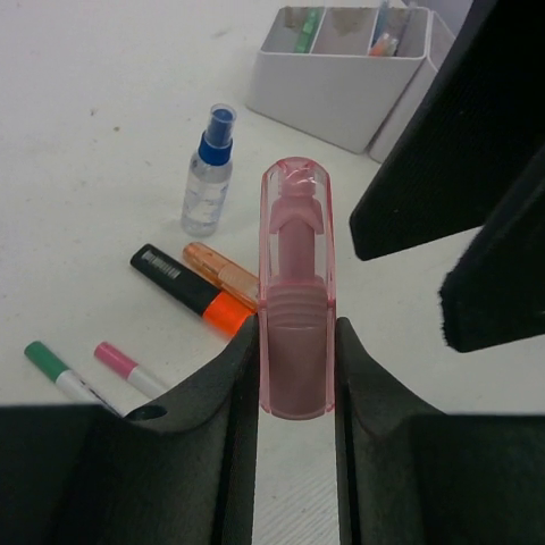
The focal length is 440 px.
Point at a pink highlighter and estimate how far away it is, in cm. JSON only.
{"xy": [295, 227], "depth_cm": 13.5}
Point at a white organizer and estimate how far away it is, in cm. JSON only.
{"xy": [335, 93], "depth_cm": 44.5}
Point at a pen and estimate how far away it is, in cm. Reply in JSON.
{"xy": [66, 379], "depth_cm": 29.4}
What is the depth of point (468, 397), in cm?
40.7
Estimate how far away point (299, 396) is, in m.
0.140
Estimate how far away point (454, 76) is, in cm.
10.9
